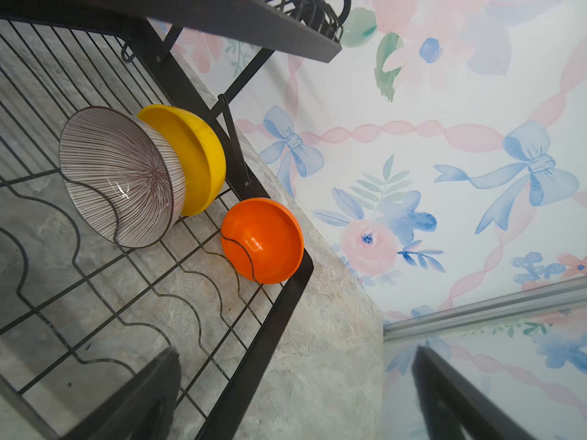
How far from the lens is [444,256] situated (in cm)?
51.0

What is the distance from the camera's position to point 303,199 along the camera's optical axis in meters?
0.543

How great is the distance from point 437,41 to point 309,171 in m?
0.278

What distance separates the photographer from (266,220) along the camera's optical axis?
0.317 metres

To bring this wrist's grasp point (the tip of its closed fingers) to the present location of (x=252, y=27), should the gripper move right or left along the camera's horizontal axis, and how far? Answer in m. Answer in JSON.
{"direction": "left", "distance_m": 0.020}

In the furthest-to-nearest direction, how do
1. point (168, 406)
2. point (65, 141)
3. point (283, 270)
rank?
point (283, 270)
point (65, 141)
point (168, 406)

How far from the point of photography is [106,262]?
0.795 feet

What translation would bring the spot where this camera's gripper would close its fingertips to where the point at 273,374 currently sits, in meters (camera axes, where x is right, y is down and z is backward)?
(-0.027, 0.142, -0.234)

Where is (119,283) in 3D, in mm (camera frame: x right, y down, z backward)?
(-169, 58, -242)

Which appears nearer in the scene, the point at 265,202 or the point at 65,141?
the point at 65,141

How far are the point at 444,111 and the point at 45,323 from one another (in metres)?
0.536

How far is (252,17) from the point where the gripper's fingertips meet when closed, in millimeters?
137

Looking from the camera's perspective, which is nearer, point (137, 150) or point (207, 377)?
point (137, 150)

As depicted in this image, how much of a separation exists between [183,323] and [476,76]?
0.503 meters

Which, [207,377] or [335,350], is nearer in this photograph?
[207,377]

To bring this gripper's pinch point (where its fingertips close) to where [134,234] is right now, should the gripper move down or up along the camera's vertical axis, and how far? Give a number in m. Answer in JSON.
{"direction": "up", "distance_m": 0.037}

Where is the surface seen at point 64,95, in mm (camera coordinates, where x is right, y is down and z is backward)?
(-234, -120, -256)

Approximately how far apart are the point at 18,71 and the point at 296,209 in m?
0.415

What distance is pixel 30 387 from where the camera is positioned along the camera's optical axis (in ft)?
0.583

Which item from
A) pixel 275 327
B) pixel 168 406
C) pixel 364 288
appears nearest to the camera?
pixel 168 406

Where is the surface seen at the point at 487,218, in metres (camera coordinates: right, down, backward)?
(0.361, -0.002, -0.448)

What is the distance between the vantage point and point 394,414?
0.508 metres

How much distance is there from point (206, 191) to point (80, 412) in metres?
0.194

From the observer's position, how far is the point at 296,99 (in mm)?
449

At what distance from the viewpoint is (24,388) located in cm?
17.5

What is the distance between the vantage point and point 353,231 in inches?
21.50

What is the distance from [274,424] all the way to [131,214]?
28.3 centimetres
